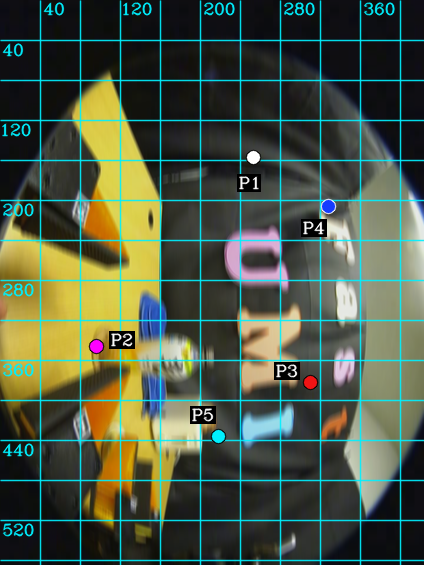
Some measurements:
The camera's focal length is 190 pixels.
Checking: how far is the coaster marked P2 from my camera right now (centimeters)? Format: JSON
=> {"estimate_cm": 22.0}
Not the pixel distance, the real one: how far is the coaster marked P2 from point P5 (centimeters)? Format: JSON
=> {"estimate_cm": 70.5}
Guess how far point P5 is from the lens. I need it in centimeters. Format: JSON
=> {"estimate_cm": 59.5}
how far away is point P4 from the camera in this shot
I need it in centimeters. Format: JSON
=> {"estimate_cm": 79.0}
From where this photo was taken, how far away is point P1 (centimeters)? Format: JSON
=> {"estimate_cm": 72.7}
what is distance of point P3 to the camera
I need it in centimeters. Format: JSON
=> {"estimate_cm": 67.5}
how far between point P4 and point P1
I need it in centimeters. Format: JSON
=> {"estimate_cm": 52.6}
